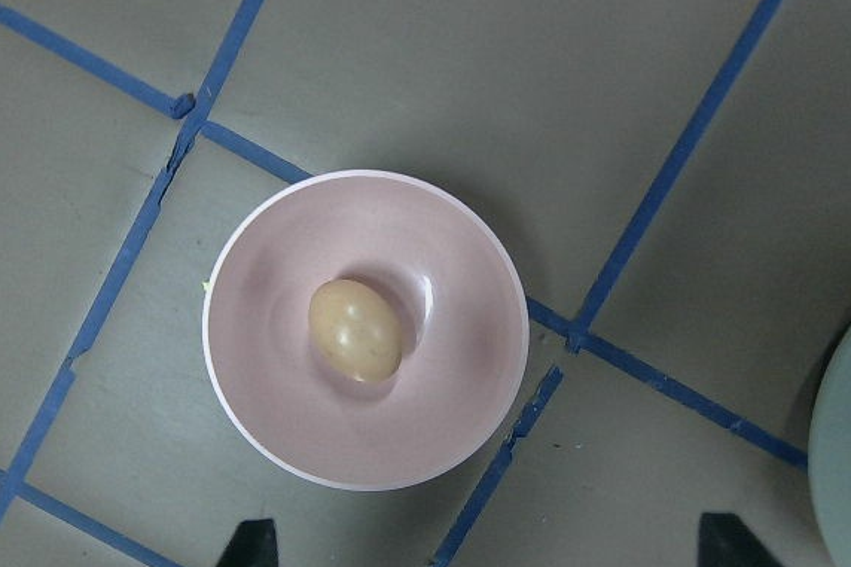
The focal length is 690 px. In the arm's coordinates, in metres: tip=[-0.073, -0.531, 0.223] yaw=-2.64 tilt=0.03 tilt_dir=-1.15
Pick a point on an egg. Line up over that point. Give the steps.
Egg: pixel (354, 326)
Where the gripper would land: (455, 365)
Gap right in the picture ≈ -0.050 m
Gap up in the picture ≈ 0.023 m
Picture right, in the arm's axes = (cos(yaw), sin(yaw)) = (cos(-2.64), sin(-2.64)) = (-0.877, -0.481)
Picture up, in the arm's axes = (-sin(yaw), cos(yaw)) = (0.481, -0.877)
Move = gap right × picture right + gap up × picture up = -0.050 × (-0.877, -0.481) + 0.023 × (0.481, -0.877) = (0.055, 0.004) m
New position = tip + move = (-0.073, -0.531) + (0.055, 0.004) = (-0.018, -0.527) m
Distance to move = √(0.055² + 0.004²) = 0.055 m
Lined up before the move (within 0.02 m)? 0.055 ≥ 0.02, so no
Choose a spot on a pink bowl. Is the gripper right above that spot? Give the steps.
Pink bowl: pixel (384, 229)
Where the gripper would land: (455, 365)
Gap right in the picture ≈ -0.035 m
Gap up in the picture ≈ 0.071 m
Picture right, in the arm's axes = (cos(yaw), sin(yaw)) = (cos(-2.64), sin(-2.64)) = (-0.877, -0.481)
Picture up, in the arm's axes = (-sin(yaw), cos(yaw)) = (0.481, -0.877)
Move = gap right × picture right + gap up × picture up = -0.035 × (-0.877, -0.481) + 0.071 × (0.481, -0.877) = (0.065, -0.045) m
New position = tip + move = (-0.073, -0.531) + (0.065, -0.045) = (-0.008, -0.576) m
Distance to move = √(0.065² + (-0.045)²) = 0.079 m
Lined up (within 0.02 m)? 0.079 ≥ 0.02, so no
